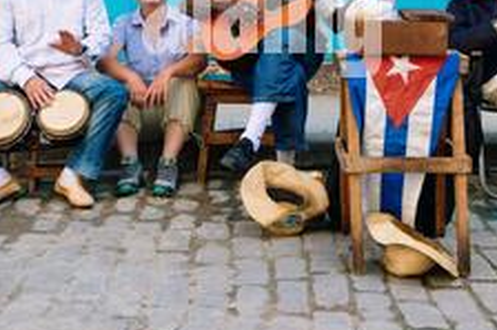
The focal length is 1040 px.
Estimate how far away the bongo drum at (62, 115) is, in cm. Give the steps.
Endpoints: (35, 115), (89, 115)
Actual size ≈ 26.0 cm
Apparent size = 89 − 35 = 54 px
Depth = focal length × actual size / apparent size = 1040 × 26.0 / 54 = 500.7 cm
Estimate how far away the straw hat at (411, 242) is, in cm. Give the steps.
Endpoints: (364, 221), (459, 276)
Actual size ≈ 39.8 cm
Apparent size = √((459 − 364)² + (276 − 221)²) = 110 px
Depth = focal length × actual size / apparent size = 1040 × 39.8 / 110 = 376.3 cm
